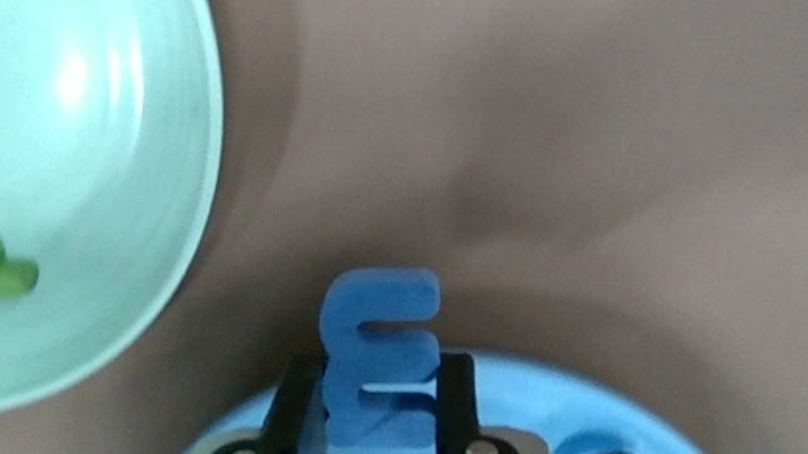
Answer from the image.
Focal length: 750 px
> Not the length, the width: how wide is the blue letter, in cm?
2.3 cm
> how long is the blue letter actually, not in the image
Use cm.
3.8 cm
> What's the camera depth reading for the blue letter, in cm?
14.8 cm
